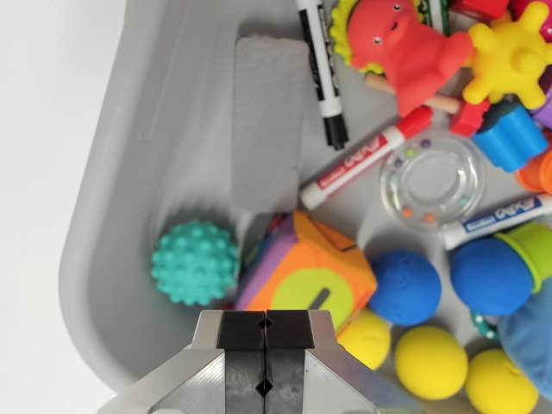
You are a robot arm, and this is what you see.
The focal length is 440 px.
[request] what is distance of the surface at (x=486, y=176) to the camera
Measure in centimetres. A rough figure will do.
[reply] Roughly 37cm
[request] please estimate depth for the surface at (x=493, y=113)
Measure in centimetres. A rough figure will do.
[reply] Roughly 33cm
[request] Distance from the surface at (x=411, y=195) to the surface at (x=345, y=171) in centimetres? A rough figure will do.
[reply] Roughly 7cm
